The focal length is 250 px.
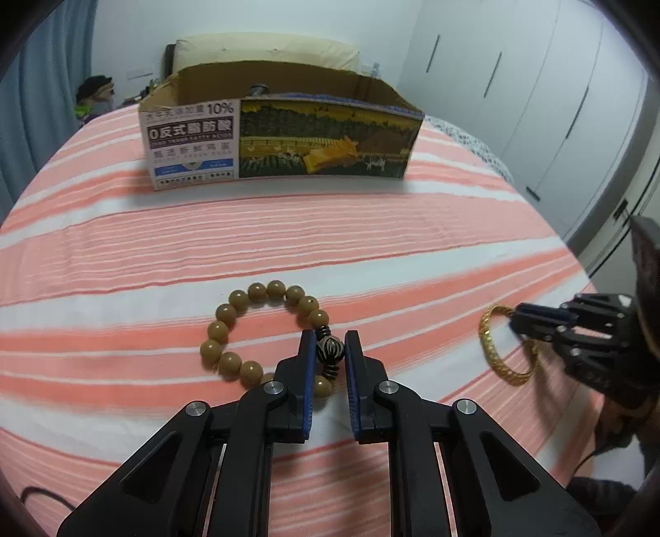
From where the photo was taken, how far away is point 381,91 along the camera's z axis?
29.8 centimetres

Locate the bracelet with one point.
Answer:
[264, 331]

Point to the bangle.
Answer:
[491,343]

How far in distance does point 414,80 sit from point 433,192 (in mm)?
2724

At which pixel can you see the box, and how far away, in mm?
(322, 141), 213 mm

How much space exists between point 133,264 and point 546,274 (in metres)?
0.423

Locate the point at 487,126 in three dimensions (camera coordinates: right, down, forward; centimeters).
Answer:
(129.7, -118.8, 151.0)

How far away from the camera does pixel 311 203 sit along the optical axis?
214 millimetres

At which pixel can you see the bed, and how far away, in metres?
(371,231), 0.205 metres

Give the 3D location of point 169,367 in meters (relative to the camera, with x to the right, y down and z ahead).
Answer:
(-0.082, 0.049, 0.107)

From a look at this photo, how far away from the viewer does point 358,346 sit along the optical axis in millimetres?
104

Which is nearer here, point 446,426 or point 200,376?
point 446,426

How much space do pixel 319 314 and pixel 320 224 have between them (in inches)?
3.40

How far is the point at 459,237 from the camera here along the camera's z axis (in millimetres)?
229

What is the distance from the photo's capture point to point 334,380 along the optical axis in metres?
0.119

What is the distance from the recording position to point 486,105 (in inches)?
56.28

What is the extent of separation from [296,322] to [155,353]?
8.3 cm

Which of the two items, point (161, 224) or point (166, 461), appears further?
point (161, 224)

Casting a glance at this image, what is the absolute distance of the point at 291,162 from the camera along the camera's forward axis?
0.223 m

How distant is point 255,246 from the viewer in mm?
171

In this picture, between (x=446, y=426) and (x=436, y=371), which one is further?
(x=436, y=371)
